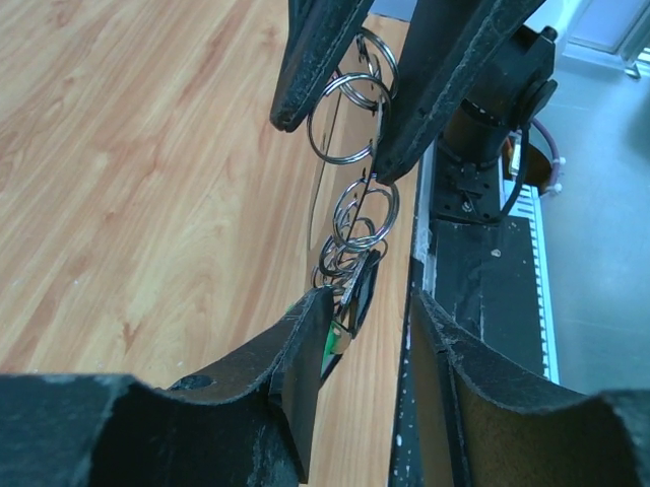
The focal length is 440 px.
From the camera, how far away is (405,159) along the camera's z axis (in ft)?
0.344

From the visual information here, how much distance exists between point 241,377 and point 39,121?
0.462m

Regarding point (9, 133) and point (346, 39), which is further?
point (9, 133)

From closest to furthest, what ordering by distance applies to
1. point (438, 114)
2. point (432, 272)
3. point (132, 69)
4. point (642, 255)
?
1. point (438, 114)
2. point (432, 272)
3. point (642, 255)
4. point (132, 69)

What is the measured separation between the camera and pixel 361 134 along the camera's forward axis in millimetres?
476

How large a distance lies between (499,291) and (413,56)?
12.12 inches

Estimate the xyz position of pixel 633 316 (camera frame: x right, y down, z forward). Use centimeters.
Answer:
(28.7, 6.8, 37.8)

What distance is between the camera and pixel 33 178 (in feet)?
1.325

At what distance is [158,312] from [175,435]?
0.330 metres

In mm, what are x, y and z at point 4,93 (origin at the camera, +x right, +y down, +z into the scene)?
(-307, -144, 454)

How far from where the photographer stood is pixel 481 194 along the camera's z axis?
42.9 centimetres

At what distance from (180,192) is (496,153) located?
1.025ft

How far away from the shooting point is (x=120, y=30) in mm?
527

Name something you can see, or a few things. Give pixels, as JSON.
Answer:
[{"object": "keys", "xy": [356, 289]}, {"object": "green tag", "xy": [331, 343]}, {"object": "keyring", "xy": [337, 225]}]

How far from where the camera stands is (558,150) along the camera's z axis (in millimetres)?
475

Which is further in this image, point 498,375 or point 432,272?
point 432,272

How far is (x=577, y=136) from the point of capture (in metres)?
0.509

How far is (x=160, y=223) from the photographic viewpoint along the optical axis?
39.1cm
